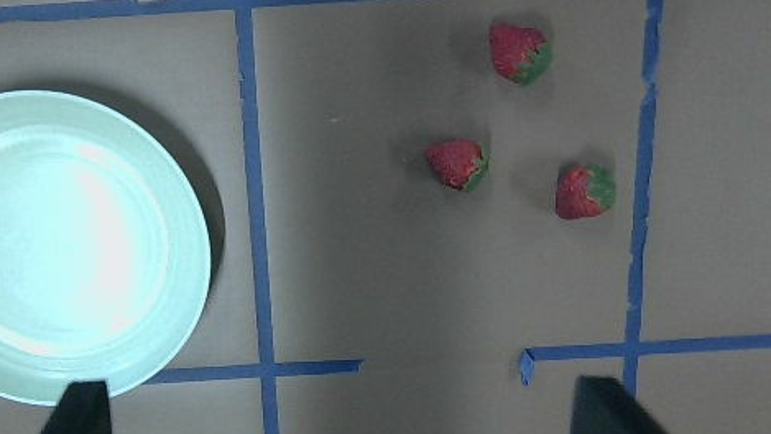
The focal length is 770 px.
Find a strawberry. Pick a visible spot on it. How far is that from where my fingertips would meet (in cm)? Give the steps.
Where the fingertips would meet: pixel (339, 400), depth ≈ 15.9 cm
Strawberry: pixel (521, 53), depth ≈ 42.4 cm
Ahead = object depth - fingertip depth = 42.4 - 15.9 = 26.5 cm
Right of the fingertips ≈ 11.9 cm
Down from the fingertips ≈ -12.7 cm
Straight-line distance = sqrt(ahead^2 + right^2 + down^2) = sqrt(26.5^2 + 11.9^2 + (-12.7)^2) = 31.7 cm
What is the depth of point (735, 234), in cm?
48.3
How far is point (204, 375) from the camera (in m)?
0.508
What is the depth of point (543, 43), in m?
0.423
